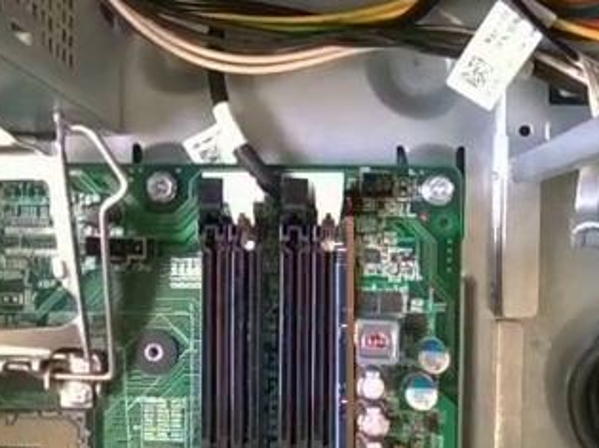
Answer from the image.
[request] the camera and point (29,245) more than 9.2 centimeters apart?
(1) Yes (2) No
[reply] (1) Yes
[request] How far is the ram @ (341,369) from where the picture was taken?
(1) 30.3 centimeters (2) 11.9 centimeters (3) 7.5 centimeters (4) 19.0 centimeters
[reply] (4) 19.0 centimeters
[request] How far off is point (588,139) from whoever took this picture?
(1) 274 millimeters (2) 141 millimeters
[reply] (2) 141 millimeters
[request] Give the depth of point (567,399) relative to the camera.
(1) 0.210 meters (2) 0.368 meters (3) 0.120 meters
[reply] (1) 0.210 meters
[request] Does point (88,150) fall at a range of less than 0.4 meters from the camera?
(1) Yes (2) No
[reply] (1) Yes
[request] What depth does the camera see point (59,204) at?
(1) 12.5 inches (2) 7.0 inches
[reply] (2) 7.0 inches
